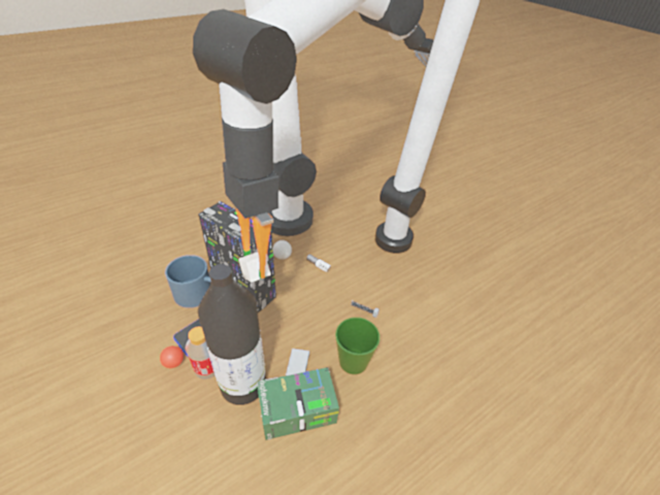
foreground pick, the block seen at (298, 361) vs the bottle seen at (232, 336) - The bottle
the mug seen at (187, 273) depth - 36.6 in
pixel (24, 193) farther than the cup seen at (357, 341) by - 13.9 in
further back: pixel (175, 272) or pixel (76, 124) - Pixel (76, 124)
pixel (193, 132) camera range - 58.2 in
measured depth of pixel (383, 249) - 41.3 in
depth to pixel (163, 185) - 48.3 in
depth at pixel (325, 489) - 25.1 in
